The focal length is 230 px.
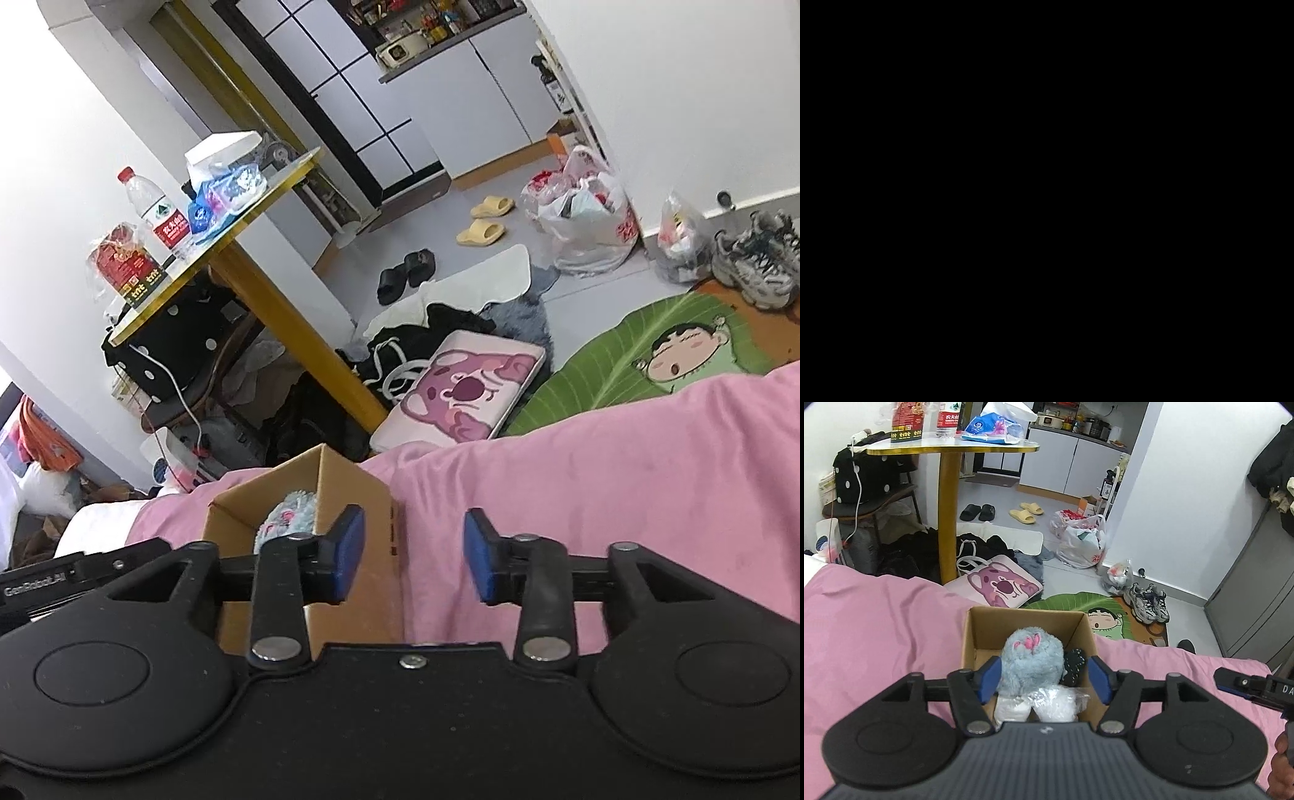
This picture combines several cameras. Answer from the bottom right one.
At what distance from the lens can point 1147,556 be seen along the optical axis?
1.234m

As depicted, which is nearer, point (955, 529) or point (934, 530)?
point (955, 529)

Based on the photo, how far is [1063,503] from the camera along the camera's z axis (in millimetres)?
2079

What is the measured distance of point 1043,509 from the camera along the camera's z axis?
187.2cm

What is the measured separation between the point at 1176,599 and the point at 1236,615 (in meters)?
0.453

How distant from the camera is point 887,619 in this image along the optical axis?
12.36 inches

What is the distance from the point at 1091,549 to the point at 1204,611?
3.241 feet

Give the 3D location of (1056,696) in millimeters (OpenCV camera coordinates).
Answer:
(13, 103, 248)

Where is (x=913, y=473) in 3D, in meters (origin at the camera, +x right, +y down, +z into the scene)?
(-0.711, -0.720, 0.925)

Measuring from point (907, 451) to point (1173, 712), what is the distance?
22.03 inches

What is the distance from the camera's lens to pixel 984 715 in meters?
0.066

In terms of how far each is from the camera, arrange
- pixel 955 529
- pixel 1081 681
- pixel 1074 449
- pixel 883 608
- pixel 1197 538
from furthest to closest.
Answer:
pixel 1074 449
pixel 1197 538
pixel 955 529
pixel 883 608
pixel 1081 681

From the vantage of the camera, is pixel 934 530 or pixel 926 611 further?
pixel 934 530

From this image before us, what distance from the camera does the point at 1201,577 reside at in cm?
125.4

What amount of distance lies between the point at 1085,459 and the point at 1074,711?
2.241 metres

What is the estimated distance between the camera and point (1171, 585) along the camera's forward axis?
1343 mm

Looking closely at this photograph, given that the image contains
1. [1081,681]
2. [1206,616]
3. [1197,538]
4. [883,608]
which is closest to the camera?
[1081,681]

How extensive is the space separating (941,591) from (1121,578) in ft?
3.275

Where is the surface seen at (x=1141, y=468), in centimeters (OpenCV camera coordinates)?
(47.2, -67.9, 89.3)

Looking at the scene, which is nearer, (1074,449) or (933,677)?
(933,677)

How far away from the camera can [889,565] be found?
0.836 metres

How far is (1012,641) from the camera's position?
276mm

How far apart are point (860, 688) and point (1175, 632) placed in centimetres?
137.0
